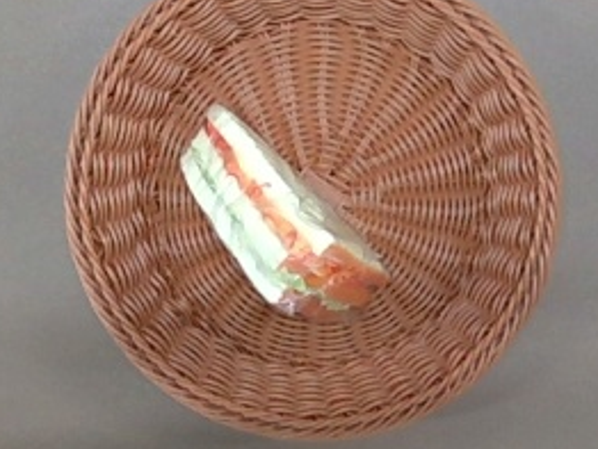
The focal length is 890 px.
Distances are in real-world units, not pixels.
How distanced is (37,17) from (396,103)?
0.762ft

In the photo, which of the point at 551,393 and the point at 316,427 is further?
the point at 551,393

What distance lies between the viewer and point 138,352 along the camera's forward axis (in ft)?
1.774

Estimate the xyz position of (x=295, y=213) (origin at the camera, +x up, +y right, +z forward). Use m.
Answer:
(0.005, -0.002, 0.471)

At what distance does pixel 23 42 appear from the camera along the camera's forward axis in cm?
57.7

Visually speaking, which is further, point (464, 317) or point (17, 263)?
point (17, 263)

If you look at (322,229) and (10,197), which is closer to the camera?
(322,229)

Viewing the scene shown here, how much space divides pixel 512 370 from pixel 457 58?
211 millimetres

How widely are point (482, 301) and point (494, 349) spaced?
3.3cm

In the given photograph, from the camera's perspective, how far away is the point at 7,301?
0.596m

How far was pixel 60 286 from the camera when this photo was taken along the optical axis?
594mm

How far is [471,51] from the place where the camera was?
529 millimetres

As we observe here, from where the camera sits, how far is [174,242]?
576 mm

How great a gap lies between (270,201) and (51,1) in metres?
0.211

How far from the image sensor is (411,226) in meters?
0.567

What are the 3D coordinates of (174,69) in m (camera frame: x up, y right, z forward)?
(0.093, -0.076, 0.553)

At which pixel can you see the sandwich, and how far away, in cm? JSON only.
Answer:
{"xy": [281, 213], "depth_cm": 47.3}

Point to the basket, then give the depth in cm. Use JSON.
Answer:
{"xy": [149, 283], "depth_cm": 56.6}

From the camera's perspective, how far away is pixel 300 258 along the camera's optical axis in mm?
456
